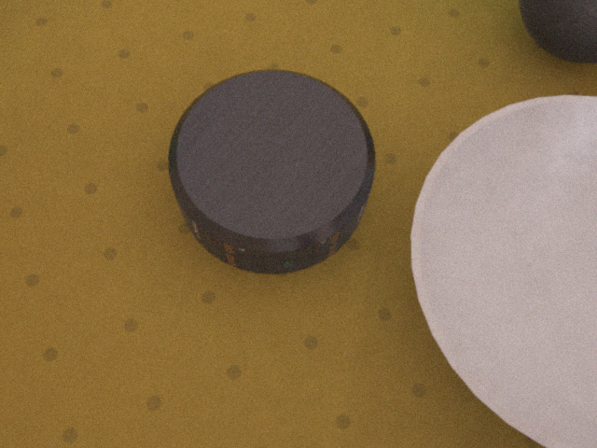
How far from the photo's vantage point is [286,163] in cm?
25.2

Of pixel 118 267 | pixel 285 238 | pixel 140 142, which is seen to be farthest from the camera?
pixel 140 142

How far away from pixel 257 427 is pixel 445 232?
109mm

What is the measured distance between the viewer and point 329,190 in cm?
24.8

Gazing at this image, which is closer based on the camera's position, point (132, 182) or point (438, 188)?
point (438, 188)

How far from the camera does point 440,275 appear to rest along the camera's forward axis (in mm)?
255

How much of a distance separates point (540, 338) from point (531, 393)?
0.026 m

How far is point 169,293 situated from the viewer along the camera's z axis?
0.873ft

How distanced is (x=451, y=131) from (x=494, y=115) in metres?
0.045

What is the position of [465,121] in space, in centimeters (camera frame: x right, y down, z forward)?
(8.1, -4.9, 30.4)

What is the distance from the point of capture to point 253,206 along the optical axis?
24.5 centimetres

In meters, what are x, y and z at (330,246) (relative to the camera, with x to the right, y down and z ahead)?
(0.013, 0.009, 0.258)

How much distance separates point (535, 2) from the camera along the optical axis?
0.285 meters

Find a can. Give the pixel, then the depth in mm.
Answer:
(271, 170), 251 mm

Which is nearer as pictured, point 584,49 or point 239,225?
point 239,225

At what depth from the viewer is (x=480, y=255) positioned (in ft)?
0.893

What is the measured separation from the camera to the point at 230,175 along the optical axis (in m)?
0.250

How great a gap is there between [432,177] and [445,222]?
0.087ft
